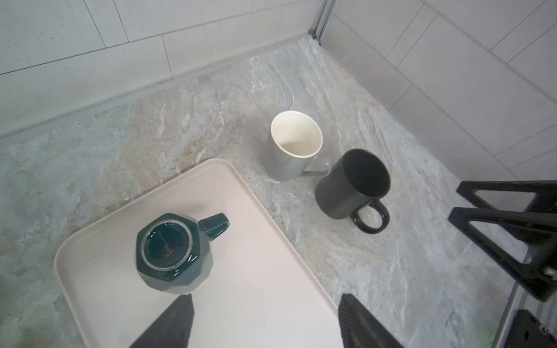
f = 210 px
Measured in 3D, the distance from the tray at x=252, y=309 to pixel x=341, y=343 is 13.5 cm.
Measured in 3D, the distance from the teal mug at x=170, y=251 to pixel x=131, y=287 is 13.0 cm.
Measured in 3D, the distance from pixel x=158, y=142 to pixel x=189, y=174 is 8.3 cm.
